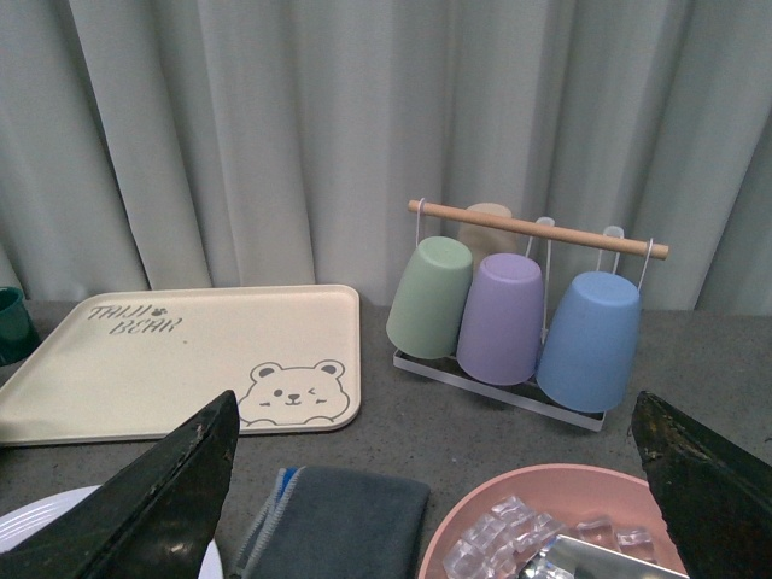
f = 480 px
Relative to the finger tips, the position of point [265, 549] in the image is lower.
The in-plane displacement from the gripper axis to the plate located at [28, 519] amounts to 28.4 centimetres to the left and 26.3 centimetres down.
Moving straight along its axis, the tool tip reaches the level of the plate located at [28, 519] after 15.4 centimetres.
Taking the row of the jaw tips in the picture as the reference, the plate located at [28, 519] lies below it.
